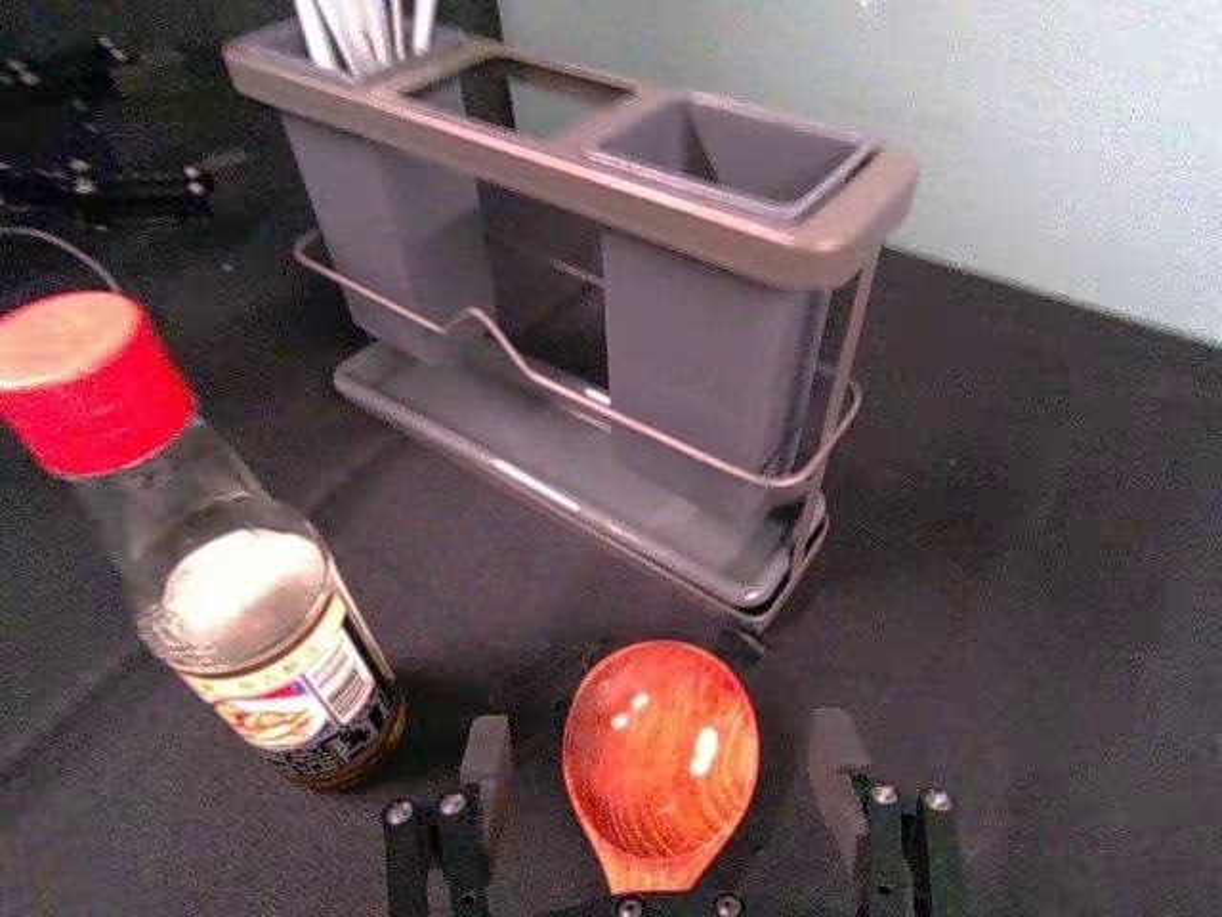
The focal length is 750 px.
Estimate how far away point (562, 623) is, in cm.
28.8
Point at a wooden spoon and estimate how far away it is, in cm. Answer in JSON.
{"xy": [659, 730], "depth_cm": 23.6}
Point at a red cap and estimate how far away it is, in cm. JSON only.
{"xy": [96, 396], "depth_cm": 13.1}
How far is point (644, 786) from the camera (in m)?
0.229
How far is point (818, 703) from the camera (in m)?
0.264
